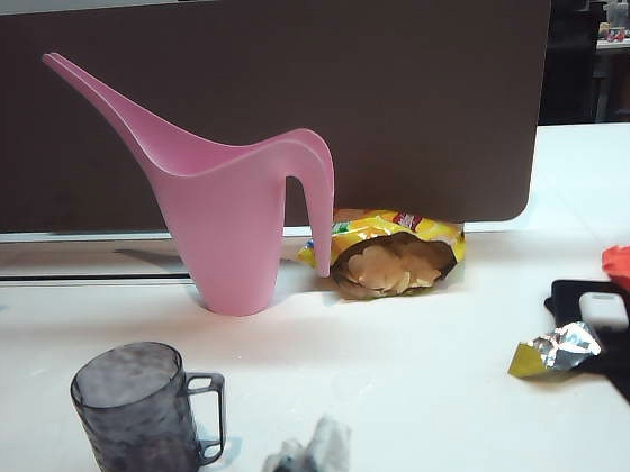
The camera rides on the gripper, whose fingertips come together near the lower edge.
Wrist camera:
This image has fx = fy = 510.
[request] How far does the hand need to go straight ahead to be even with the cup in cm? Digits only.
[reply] 18.5
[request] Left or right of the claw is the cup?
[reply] left
